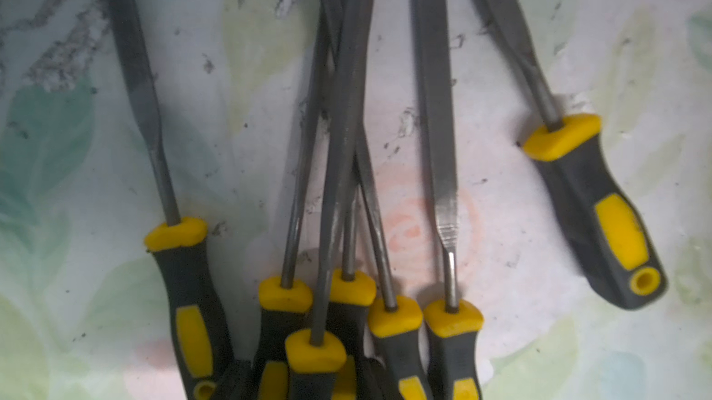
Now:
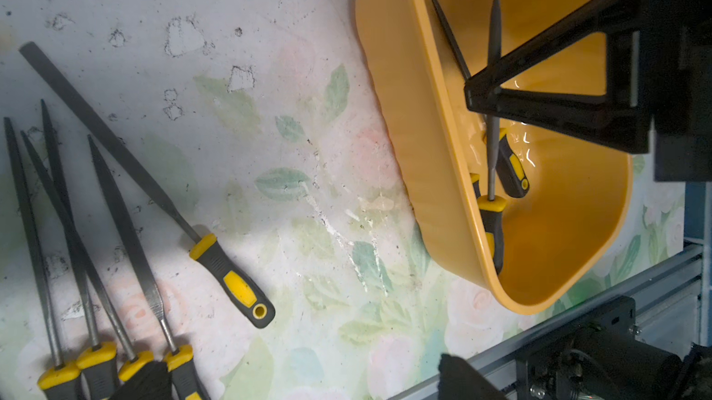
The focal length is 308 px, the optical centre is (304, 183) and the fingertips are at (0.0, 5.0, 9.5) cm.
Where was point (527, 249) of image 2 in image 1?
out of view
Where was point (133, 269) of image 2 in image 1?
[423, 155]
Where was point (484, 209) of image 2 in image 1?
out of view
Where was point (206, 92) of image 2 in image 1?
out of view
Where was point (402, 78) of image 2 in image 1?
out of view
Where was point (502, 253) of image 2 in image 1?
out of view
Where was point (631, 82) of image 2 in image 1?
out of view
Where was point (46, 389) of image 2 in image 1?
[266, 310]
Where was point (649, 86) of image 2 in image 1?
out of view
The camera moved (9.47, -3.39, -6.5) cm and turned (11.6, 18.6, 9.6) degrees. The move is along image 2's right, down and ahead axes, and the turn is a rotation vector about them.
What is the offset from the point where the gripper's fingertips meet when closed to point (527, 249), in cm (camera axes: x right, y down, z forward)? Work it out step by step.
Match in image 1: out of view, so can't triangulate
Estimated depth ≈ 23.4 cm
Right of the camera ≈ 17.0 cm
Down from the camera ≈ 4.7 cm
Offset = (right, down, depth) - fingertips = (17.0, 4.7, 23.4) - (0.0, 5.0, 9.5) = (17.0, -0.3, 13.9) cm
Between the fingers? no
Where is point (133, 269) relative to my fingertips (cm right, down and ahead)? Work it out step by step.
Match in image 1: (423, 155)
Lens distortion: small
Corrected for the turn = (423, 155) rotated by (-11.6, -18.6, -9.6) degrees = (317, 208)
Parallax in x = 317 - 133 = 184 px
Pixels from centre = 317 - 304 = 13 px
Depth = (focal length * move right - pixels from centre * move ahead) / parallax = (308 * 9.47 - 13 * (-6.5)) / 184 = (2916.76 - (-84.5)) / 184 = 3001.26 / 184 = 16.3 cm
Right of the camera ≈ -9.0 cm
Down from the camera ≈ 4.2 cm
Offset = (right, down, depth) - fingertips = (-9.0, 4.2, 16.3) - (0.0, 5.0, 9.5) = (-9.0, -0.8, 6.8) cm
Between the fingers? no
